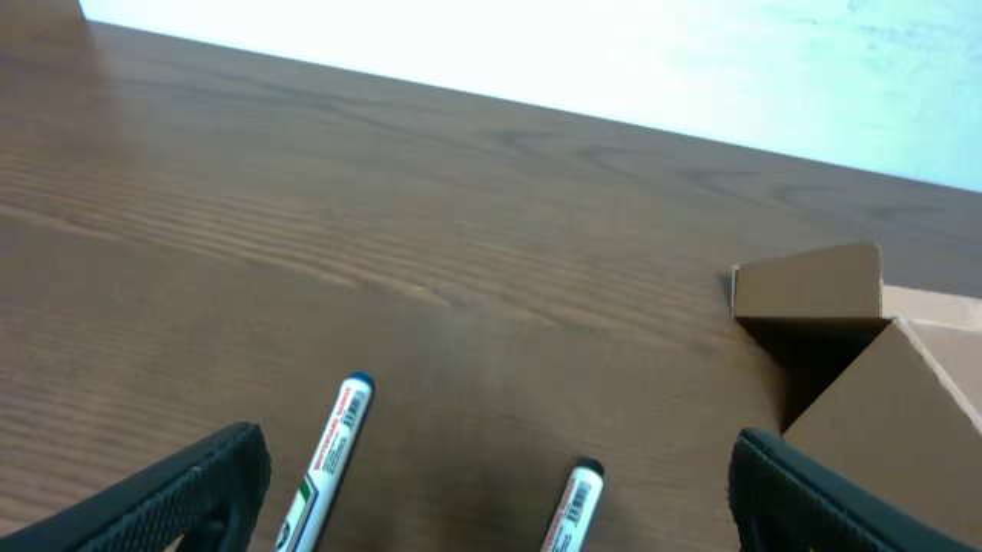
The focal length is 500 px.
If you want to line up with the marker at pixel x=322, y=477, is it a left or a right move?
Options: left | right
left
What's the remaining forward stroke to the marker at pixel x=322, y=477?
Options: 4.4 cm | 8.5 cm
8.5 cm
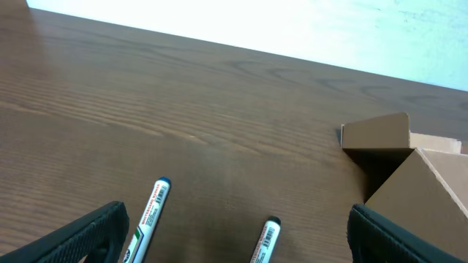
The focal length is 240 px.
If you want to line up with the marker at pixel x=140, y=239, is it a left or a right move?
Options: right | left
left
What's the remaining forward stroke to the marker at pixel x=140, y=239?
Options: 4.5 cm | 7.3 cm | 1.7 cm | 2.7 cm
7.3 cm
